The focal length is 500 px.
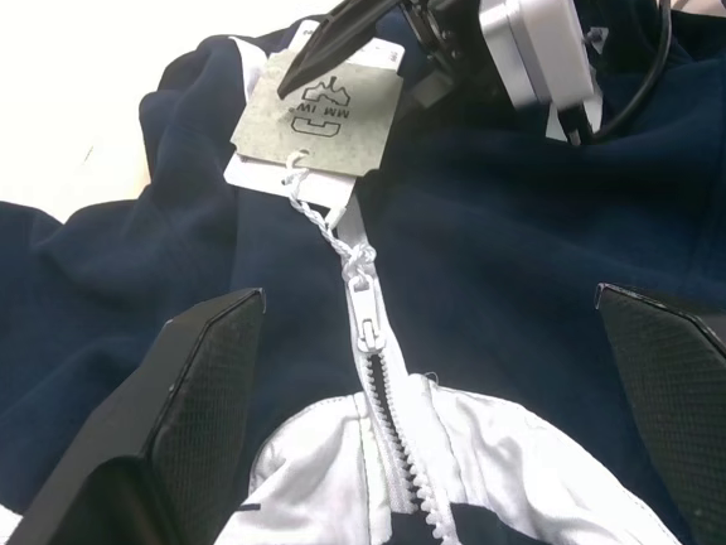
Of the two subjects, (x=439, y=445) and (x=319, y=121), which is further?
(x=319, y=121)

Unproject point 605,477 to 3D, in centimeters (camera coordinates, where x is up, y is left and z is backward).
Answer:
(-6.0, -7.0, -14.2)

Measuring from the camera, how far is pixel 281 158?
230 millimetres

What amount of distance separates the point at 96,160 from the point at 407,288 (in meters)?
0.23

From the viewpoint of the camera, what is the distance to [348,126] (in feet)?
0.76

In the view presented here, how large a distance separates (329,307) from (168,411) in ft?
0.43

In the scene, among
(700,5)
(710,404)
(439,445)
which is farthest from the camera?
(700,5)

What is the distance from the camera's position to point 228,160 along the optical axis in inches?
9.61

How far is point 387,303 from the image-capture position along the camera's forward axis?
0.629 ft

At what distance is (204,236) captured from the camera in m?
0.23

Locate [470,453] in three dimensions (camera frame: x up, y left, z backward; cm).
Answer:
(-5.6, -3.3, -15.2)

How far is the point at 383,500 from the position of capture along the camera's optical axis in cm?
14.2

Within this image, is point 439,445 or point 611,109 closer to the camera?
point 439,445

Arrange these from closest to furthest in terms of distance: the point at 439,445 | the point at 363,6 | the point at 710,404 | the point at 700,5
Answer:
1. the point at 710,404
2. the point at 439,445
3. the point at 363,6
4. the point at 700,5

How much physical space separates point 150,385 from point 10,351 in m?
0.20

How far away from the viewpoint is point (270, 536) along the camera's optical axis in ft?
0.46

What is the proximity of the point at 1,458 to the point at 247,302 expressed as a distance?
0.15 m

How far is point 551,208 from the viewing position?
7.79 inches

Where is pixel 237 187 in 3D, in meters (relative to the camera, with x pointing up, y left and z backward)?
(0.040, 0.058, -0.232)

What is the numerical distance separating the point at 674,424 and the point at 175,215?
218 mm

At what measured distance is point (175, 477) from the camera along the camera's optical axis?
2.44 inches

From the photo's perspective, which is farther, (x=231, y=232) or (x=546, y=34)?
(x=231, y=232)

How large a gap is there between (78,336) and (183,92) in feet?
0.47
